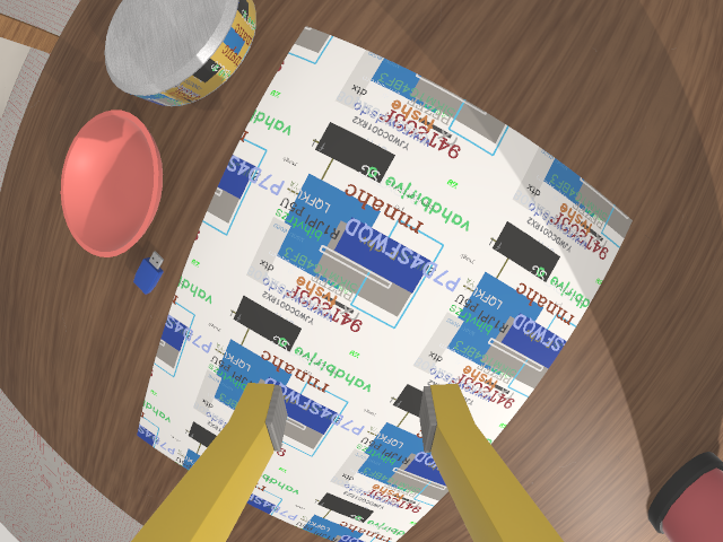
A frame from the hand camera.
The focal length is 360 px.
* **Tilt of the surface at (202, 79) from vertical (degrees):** 0°
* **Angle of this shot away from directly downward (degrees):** 11°
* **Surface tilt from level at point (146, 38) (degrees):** 0°
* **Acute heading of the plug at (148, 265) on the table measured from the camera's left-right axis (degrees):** 50°
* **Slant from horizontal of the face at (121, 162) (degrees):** 0°
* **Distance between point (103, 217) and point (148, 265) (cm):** 5 cm
